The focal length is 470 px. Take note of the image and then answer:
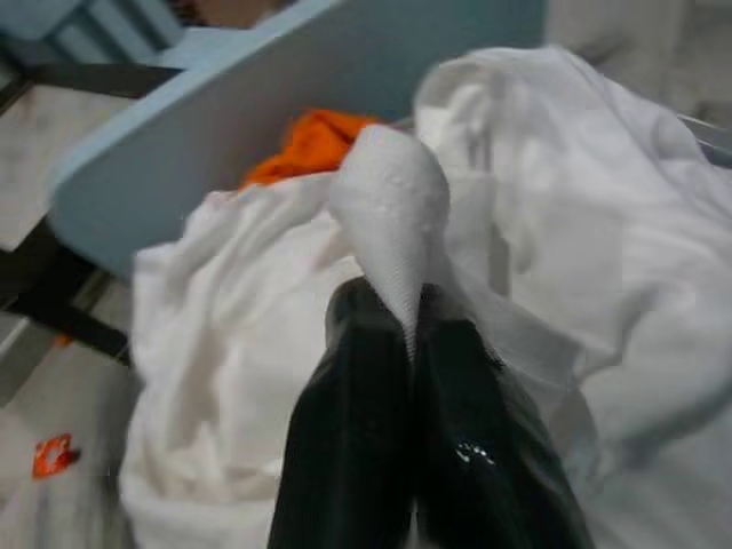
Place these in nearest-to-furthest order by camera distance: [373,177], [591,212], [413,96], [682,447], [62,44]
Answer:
1. [373,177]
2. [682,447]
3. [591,212]
4. [413,96]
5. [62,44]

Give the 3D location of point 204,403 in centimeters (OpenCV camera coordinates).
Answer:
(-6.1, 4.7, 17.2)

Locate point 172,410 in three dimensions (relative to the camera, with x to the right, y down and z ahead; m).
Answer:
(-0.076, 0.052, 0.180)

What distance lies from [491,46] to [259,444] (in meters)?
0.296

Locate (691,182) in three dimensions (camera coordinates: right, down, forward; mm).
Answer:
(140, -40, 202)

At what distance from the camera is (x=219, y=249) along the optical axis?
8.30 inches

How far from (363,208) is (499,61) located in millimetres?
198

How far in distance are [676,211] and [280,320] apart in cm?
16.3

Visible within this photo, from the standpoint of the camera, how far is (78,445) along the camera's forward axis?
0.902 metres

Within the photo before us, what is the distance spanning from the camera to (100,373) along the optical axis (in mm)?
971

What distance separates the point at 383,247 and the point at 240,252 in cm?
13.8

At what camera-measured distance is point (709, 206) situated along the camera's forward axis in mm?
188

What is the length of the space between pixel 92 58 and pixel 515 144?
3.148ft

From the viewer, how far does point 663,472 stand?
13.7 cm

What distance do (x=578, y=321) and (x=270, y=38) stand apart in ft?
0.739

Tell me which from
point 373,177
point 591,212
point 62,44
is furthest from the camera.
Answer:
point 62,44

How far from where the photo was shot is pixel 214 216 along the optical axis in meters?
0.227

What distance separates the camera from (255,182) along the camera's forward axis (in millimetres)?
259

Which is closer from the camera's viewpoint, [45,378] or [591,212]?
[591,212]

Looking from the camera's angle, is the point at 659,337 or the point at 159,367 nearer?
the point at 659,337

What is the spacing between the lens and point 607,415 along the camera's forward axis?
14.5 centimetres

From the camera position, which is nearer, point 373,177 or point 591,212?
point 373,177

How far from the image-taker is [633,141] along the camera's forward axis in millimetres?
219
